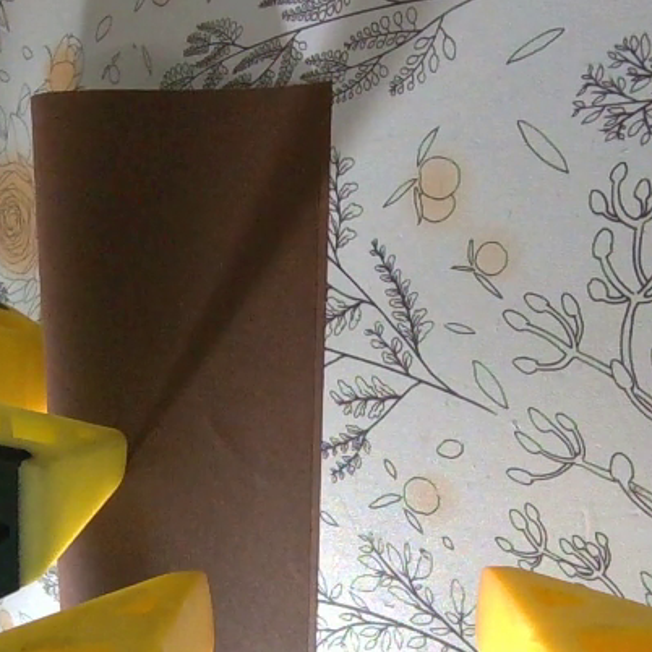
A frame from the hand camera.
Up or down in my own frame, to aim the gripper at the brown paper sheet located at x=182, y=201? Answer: up
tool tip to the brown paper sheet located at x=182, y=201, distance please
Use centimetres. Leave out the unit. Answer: 11.5
